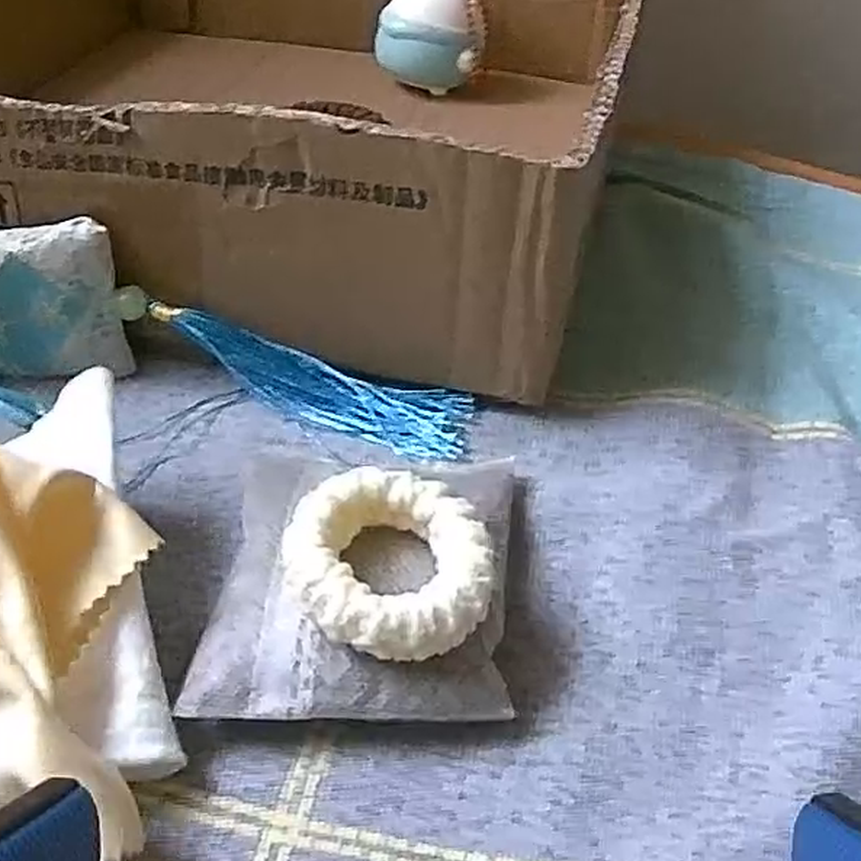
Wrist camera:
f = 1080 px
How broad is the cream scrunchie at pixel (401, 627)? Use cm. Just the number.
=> 4.4
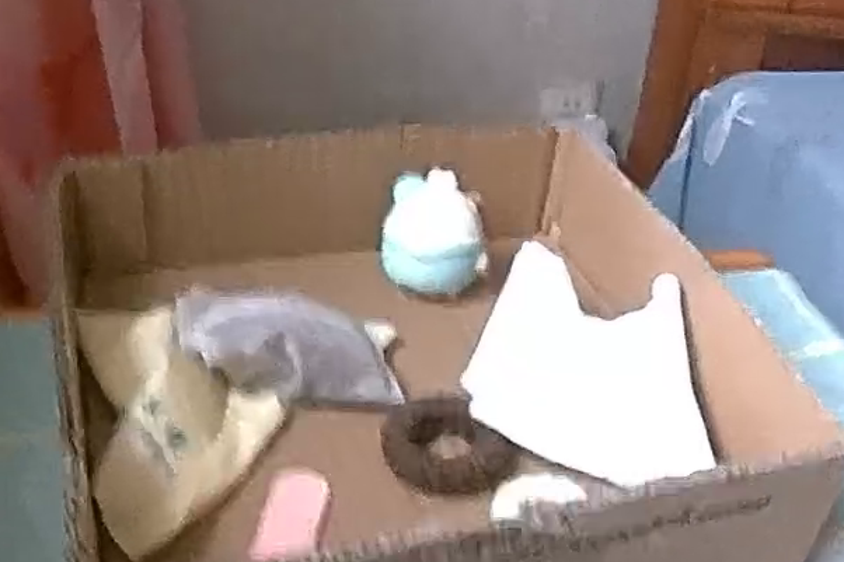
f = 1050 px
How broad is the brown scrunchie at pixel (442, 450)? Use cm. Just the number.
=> 4.5
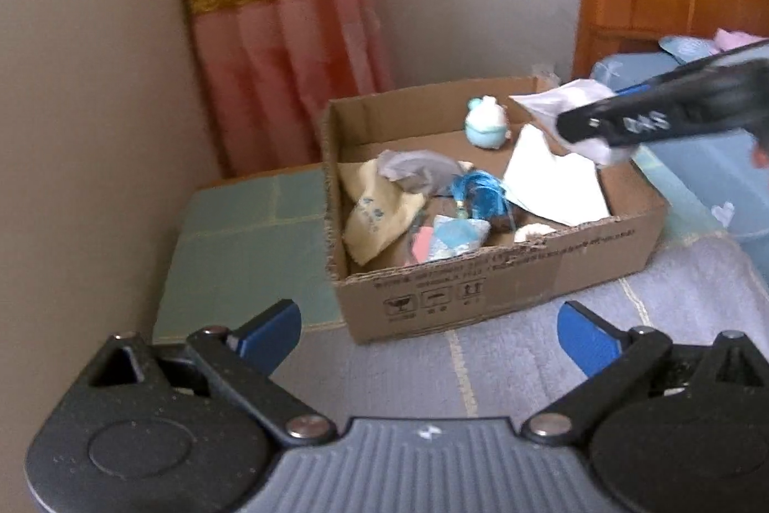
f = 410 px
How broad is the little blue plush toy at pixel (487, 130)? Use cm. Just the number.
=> 4.5
